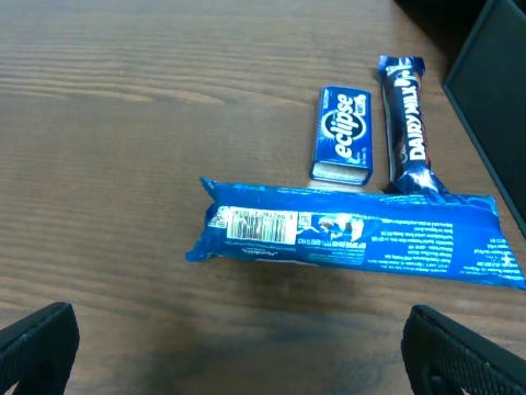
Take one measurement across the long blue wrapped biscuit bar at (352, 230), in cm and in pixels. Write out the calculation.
Real span: about 16.0 cm
Endpoints: (205, 218), (506, 243)
Span in the image = sqrt((506 - 205)^2 + (243 - 218)^2) = 302 px
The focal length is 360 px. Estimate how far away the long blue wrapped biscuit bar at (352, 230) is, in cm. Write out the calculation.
Distance from the camera = focal length * real span / span in the image = 360 * 16.0 / 302 = 19.1 cm
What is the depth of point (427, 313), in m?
0.086
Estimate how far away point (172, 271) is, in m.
0.215
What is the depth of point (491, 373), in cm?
6.3
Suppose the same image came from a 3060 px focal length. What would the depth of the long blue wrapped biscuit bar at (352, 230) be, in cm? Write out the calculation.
Distance from the camera = focal length * real span / span in the image = 3060 * 16.0 / 302 = 162.1 cm
